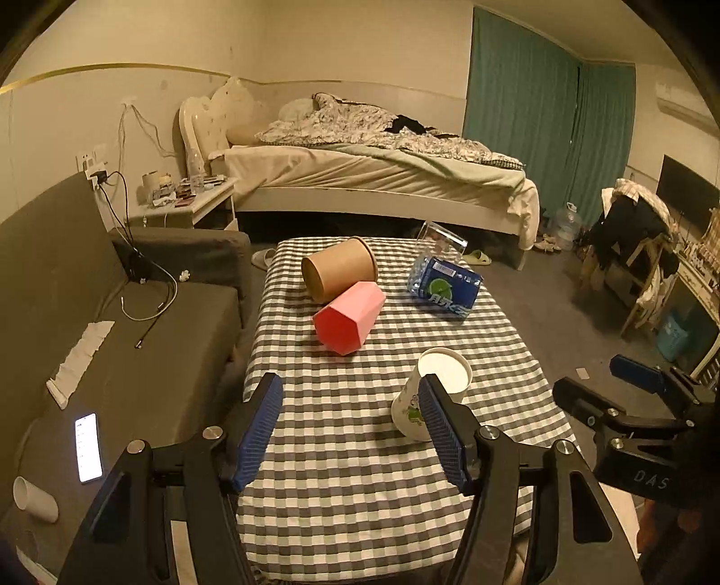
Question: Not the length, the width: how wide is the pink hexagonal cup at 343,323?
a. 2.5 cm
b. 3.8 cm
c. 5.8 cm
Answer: c. 5.8 cm

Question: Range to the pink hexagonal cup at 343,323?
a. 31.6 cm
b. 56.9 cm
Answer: a. 31.6 cm

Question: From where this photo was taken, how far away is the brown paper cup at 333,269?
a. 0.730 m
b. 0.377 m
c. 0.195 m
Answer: b. 0.377 m

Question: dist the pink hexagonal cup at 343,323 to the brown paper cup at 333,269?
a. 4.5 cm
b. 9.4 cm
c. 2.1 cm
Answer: b. 9.4 cm

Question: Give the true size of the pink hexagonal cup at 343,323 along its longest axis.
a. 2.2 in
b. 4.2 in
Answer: b. 4.2 in

